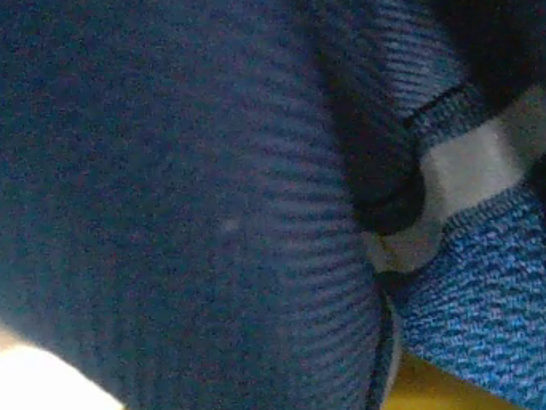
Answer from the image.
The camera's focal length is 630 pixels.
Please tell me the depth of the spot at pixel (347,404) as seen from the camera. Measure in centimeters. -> The camera is 6.7 cm from the spot at pixel (347,404).
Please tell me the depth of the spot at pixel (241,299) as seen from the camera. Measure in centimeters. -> The camera is 5.8 cm from the spot at pixel (241,299).
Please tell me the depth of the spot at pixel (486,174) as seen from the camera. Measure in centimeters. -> The camera is 8.3 cm from the spot at pixel (486,174).
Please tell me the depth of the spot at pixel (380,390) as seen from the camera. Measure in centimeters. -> The camera is 7.3 cm from the spot at pixel (380,390).
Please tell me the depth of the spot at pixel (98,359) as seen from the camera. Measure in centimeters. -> The camera is 5.3 cm from the spot at pixel (98,359).
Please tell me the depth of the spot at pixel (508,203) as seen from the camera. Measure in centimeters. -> The camera is 8.4 cm from the spot at pixel (508,203).
